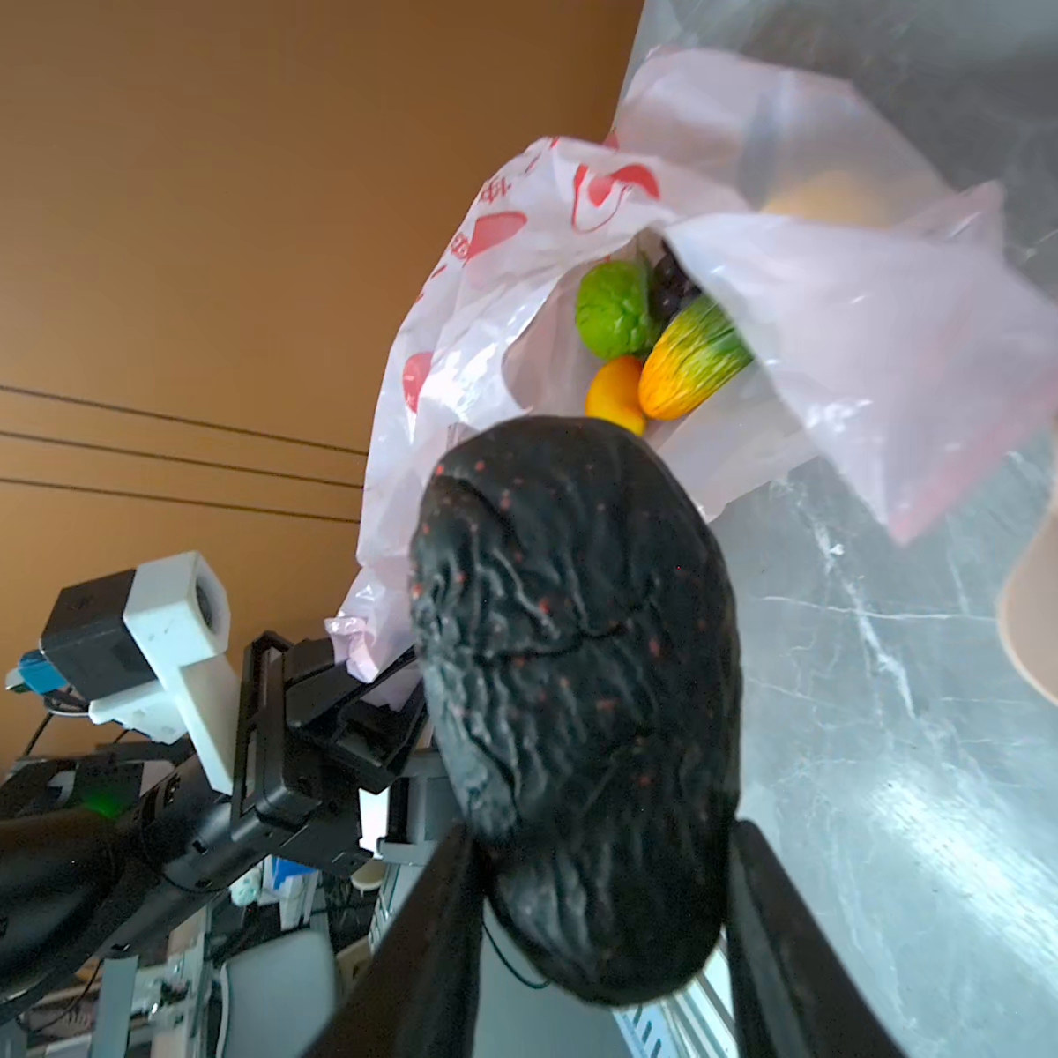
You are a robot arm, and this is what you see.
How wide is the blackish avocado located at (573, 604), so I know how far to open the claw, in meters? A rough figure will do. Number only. 0.05
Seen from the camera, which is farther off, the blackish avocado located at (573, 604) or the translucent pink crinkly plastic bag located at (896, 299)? translucent pink crinkly plastic bag
